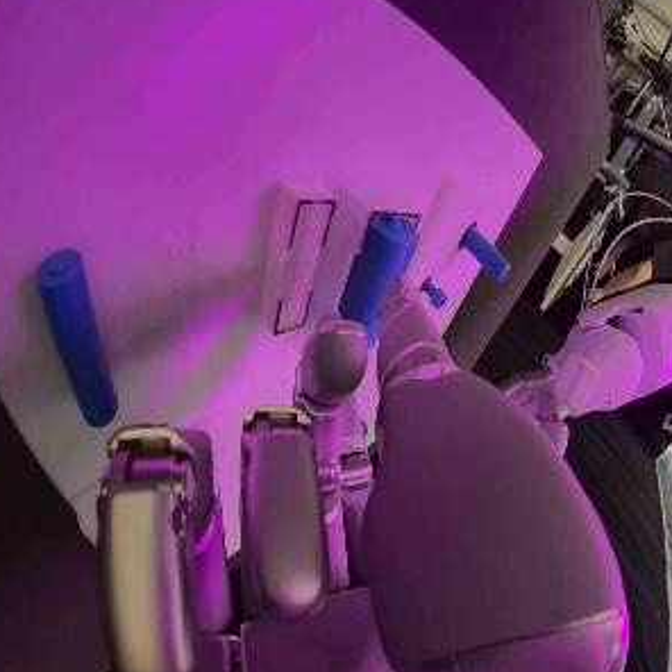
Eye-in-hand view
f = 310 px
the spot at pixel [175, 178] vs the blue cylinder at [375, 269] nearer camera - The spot at pixel [175, 178]
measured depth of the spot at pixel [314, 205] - 12 centimeters
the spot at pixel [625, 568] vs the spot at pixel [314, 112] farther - The spot at pixel [625, 568]
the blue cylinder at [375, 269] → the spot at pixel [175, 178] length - 9 centimeters
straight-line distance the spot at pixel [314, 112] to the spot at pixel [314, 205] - 3 centimeters
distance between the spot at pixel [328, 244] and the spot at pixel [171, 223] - 6 centimeters
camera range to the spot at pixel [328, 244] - 13 centimeters
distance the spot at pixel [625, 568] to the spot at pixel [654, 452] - 148 centimeters
